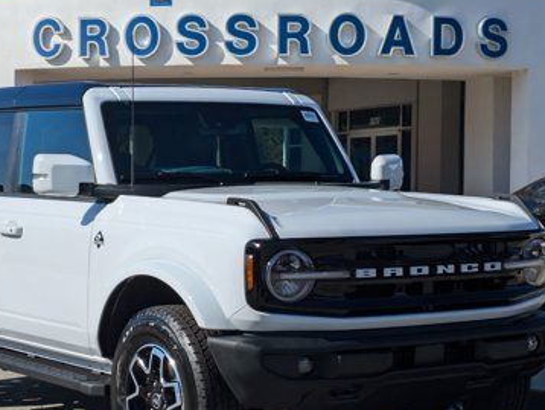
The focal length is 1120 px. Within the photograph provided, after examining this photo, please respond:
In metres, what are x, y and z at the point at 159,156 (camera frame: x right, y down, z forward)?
(-0.65, -0.28, 6.41)

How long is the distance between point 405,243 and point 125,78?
17377 millimetres

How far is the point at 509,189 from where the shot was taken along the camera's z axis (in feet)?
71.5

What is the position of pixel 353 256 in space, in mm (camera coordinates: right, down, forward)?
(376, 239, 5146)

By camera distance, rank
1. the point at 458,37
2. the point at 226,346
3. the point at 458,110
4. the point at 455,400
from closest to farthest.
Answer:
the point at 226,346 < the point at 455,400 < the point at 458,37 < the point at 458,110

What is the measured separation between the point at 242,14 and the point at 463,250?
48.9ft

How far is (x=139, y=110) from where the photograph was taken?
655 cm

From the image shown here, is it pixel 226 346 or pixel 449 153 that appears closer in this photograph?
pixel 226 346

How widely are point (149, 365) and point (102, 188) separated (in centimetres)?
109

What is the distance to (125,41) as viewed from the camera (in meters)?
20.3

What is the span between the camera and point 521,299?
18.8 ft

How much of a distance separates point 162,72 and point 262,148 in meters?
14.5

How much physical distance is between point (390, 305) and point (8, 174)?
2934mm

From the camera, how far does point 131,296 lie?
5821mm

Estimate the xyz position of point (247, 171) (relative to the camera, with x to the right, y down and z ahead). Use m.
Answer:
(-0.15, -0.20, 6.59)

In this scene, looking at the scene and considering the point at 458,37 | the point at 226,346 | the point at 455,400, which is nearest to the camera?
the point at 226,346

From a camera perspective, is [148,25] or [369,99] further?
[369,99]

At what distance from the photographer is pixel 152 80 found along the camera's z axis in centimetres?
2212

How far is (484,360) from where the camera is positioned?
213 inches

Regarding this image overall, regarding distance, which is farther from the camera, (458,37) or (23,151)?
(458,37)

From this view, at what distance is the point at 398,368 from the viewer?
513cm

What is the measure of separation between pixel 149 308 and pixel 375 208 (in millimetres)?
1227

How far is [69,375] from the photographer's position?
6.16 m
